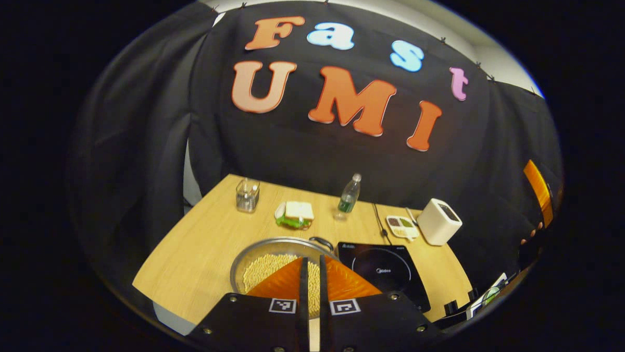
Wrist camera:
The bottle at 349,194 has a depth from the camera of 545 mm.
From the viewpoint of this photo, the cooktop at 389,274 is 325 mm away.
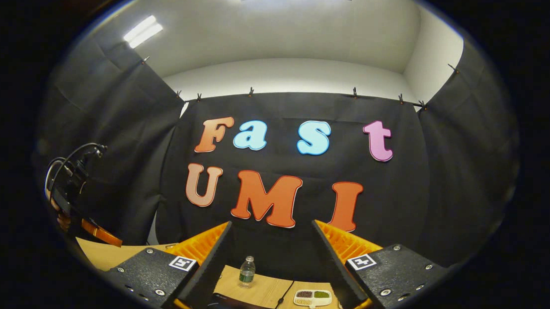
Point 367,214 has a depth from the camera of 598 mm.
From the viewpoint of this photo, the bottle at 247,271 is 457 mm away.
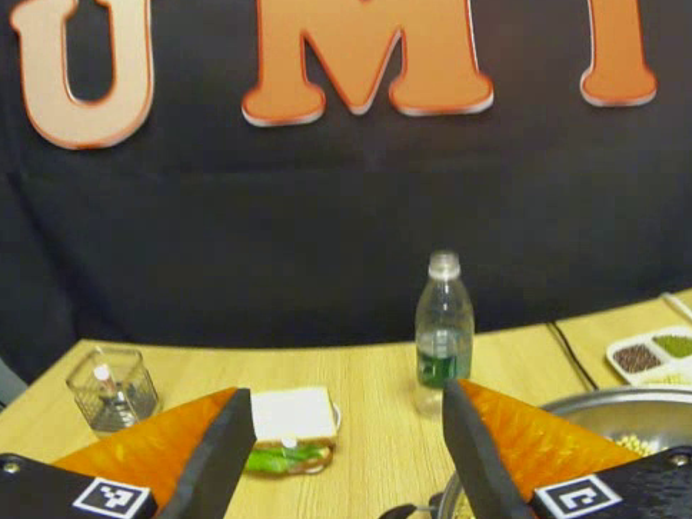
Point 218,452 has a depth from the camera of 111 mm.
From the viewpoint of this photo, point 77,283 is 697 mm away.
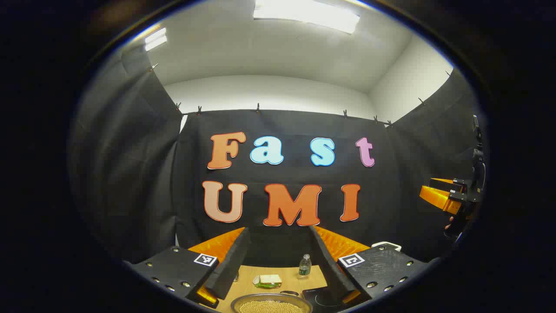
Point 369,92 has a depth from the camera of 1524 mm.
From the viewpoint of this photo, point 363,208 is 640 mm away.
